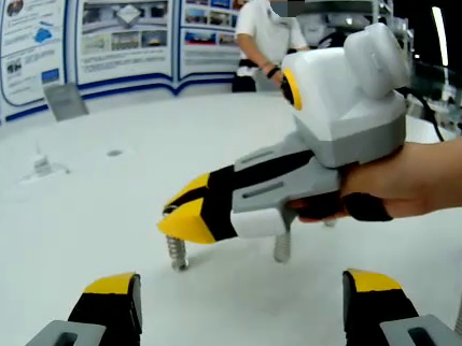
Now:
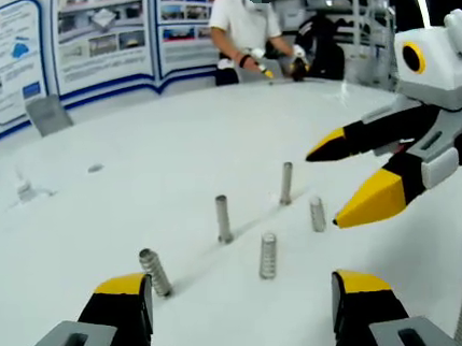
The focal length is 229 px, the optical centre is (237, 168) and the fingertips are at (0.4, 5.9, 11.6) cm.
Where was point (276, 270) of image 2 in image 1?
[289, 254]
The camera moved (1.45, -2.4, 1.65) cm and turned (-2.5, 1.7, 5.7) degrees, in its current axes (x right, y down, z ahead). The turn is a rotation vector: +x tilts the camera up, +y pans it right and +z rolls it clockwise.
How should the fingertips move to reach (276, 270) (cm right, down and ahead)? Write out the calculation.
Same point in image 1: (289, 254)
Lens distortion: too large to triangulate
Depth by eye ≈ 20.2 cm
Right of the camera ≈ 3.7 cm
Down from the camera ≈ 9.9 cm
From the fingertips = (right, down, depth) - fingertips = (3.7, 9.9, 20.2) - (0.4, 5.9, 11.6) = (3.3, 4.0, 8.6) cm
Between the fingers? no
